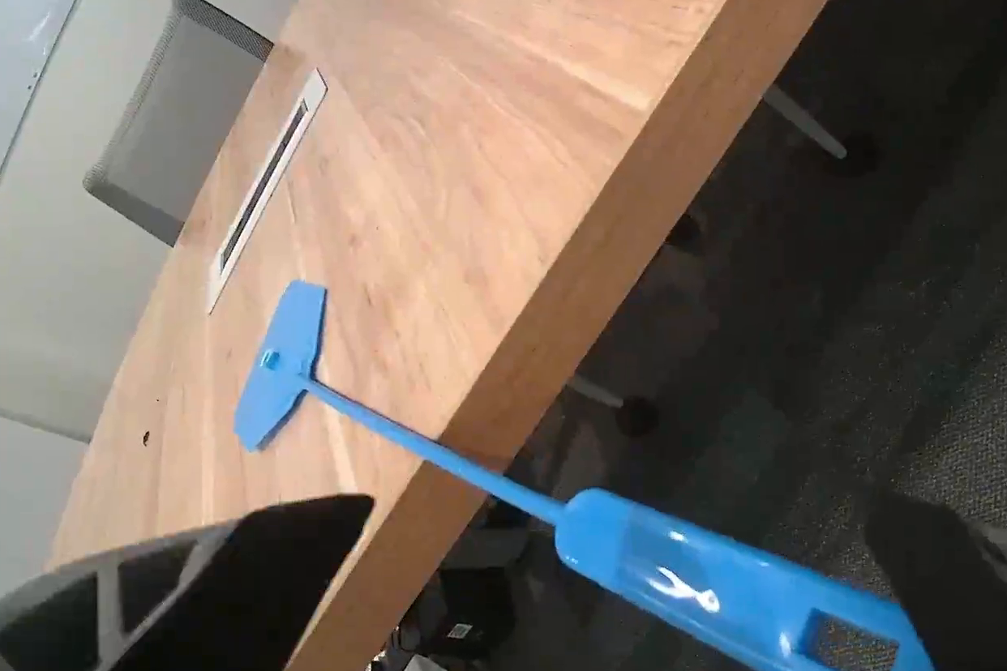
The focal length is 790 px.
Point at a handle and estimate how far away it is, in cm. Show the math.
Location: (743, 599)
Endpoints: (735, 658), (787, 561)
Apparent size = sqrt((787 - 735)^2 + (658 - 561)^2) = 110 px
Real size: about 2.2 cm
Depth = focal length * real size / apparent size = 790 * 2.2 / 110 = 15.8 cm
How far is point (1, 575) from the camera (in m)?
2.219
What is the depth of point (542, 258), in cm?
27.8
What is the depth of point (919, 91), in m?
1.148
